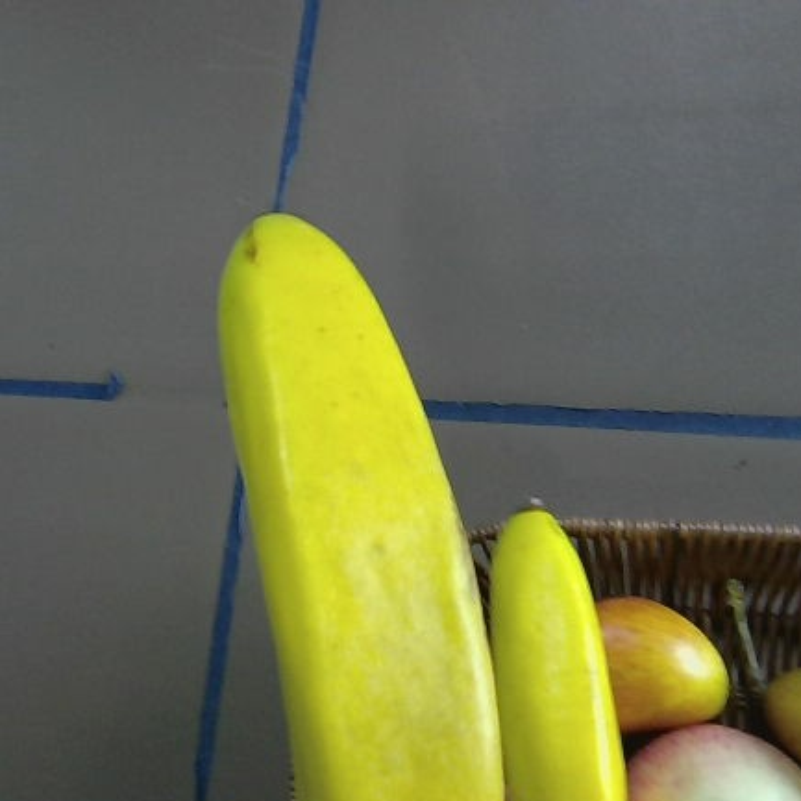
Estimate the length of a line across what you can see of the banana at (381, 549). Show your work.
Real size ≈ 3.5 cm
Endpoints: (259, 571), (465, 535)
Apparent size = sqrt((465 - 259)^2 + (571 - 535)^2) = 209 px
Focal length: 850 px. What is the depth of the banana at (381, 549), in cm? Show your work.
Depth = focal length * real size / apparent size = 850 * 3.5 / 209 = 14.2 cm
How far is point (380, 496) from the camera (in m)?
0.14
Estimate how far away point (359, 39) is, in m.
0.49
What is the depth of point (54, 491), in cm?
50.6
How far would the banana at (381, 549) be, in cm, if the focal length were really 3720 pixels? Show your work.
Depth = focal length * real size / apparent size = 3720 * 3.5 / 209 = 62.3 cm
